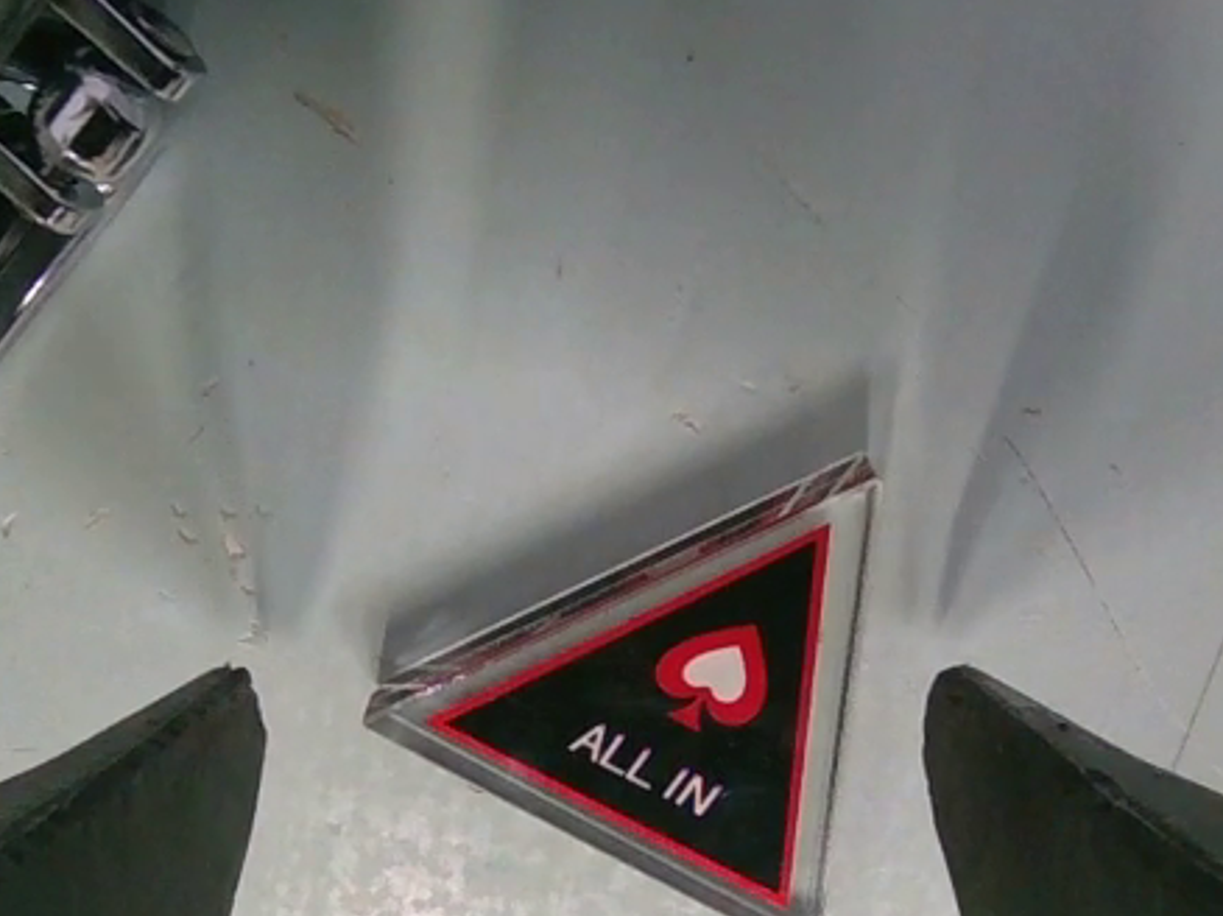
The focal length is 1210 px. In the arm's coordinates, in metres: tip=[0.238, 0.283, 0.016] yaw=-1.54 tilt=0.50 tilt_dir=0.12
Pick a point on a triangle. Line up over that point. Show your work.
Triangle: pixel (638, 707)
Spot straight below the gripper: (588, 688)
Error right in the picture ≈ 0.006 m
Error up in the picture ≈ -0.003 m
Picture right, in the arm's axes = (cos(yaw), sin(yaw)) = (cos(-1.54), sin(-1.54)) = (0.031, -1.000)
Picture up, in the arm's axes = (-sin(yaw), cos(yaw)) = (1.000, 0.031)
Move = error right * picture right + error up * picture up = 0.006 * (0.031, -1.000) + (-0.003) * (1.000, 0.031) = (-0.003, -0.006) m
Goal = tip + move = (0.238, 0.283) + (-0.003, -0.006) = (0.235, 0.277) m
Distance to move = sqrt((-0.003)^2 + (-0.006)^2) = 0.007 m
Lined up before moving (within 0.02 m)? 0.007 < 0.02, so yes
